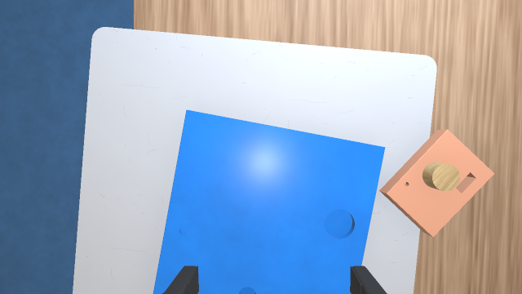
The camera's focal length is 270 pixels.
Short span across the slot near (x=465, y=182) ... 9 millimeters
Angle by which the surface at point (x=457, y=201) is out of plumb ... 90 degrees
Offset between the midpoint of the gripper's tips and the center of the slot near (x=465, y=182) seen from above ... 207 millimeters
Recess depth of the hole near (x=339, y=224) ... 8 millimeters
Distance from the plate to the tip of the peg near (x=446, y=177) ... 16 millimeters
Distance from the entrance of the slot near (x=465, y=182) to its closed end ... 13 millimeters
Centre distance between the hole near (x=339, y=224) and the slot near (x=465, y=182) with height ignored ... 137 millimeters
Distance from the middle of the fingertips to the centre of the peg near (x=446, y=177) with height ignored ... 178 millimeters
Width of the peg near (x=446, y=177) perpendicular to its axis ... 27 millimeters
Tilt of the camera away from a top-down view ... 1 degree
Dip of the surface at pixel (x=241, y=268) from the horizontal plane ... 0 degrees
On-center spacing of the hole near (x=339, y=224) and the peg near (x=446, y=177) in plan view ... 111 millimeters
